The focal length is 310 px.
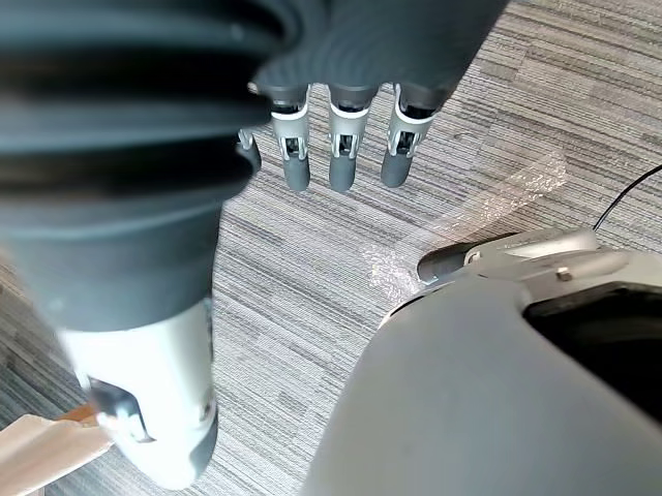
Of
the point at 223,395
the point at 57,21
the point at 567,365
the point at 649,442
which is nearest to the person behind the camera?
the point at 57,21

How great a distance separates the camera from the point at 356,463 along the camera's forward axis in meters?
0.134

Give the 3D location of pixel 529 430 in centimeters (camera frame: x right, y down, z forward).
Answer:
(7.8, 6.4, 11.7)

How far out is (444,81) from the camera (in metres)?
0.087

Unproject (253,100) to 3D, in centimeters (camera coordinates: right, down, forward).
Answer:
(-1.3, -3.1, 6.1)

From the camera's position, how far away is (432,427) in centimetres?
13.2

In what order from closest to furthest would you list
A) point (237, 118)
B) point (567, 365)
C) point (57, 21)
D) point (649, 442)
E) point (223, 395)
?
point (57, 21) → point (237, 118) → point (649, 442) → point (567, 365) → point (223, 395)

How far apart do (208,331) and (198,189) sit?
59 mm

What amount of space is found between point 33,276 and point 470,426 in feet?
0.487

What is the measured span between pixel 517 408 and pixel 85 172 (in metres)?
0.158

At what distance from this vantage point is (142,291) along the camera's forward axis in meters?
0.071

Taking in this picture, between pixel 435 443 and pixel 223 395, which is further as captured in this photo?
pixel 223 395

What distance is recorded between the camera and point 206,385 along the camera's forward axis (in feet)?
0.381

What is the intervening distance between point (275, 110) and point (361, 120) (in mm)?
57

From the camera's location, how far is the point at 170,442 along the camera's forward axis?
11.9 cm

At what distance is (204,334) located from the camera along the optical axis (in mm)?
101

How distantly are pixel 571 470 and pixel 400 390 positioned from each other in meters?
0.070

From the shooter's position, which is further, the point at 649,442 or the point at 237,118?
the point at 649,442

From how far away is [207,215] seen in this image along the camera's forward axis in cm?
6.8

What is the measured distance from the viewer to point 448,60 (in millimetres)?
79

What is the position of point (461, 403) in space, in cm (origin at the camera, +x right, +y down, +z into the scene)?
(6.1, 6.3, 13.6)

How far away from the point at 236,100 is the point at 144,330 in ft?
0.192

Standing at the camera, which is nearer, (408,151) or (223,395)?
(408,151)
